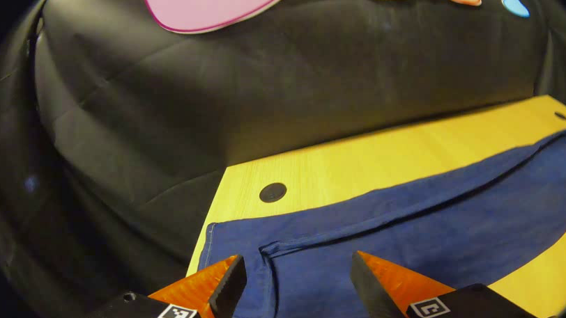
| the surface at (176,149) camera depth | 340 millimeters |
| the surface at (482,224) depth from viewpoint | 159 millimeters |
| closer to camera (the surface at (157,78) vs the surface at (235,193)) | the surface at (157,78) |
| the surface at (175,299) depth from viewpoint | 75 millimeters |
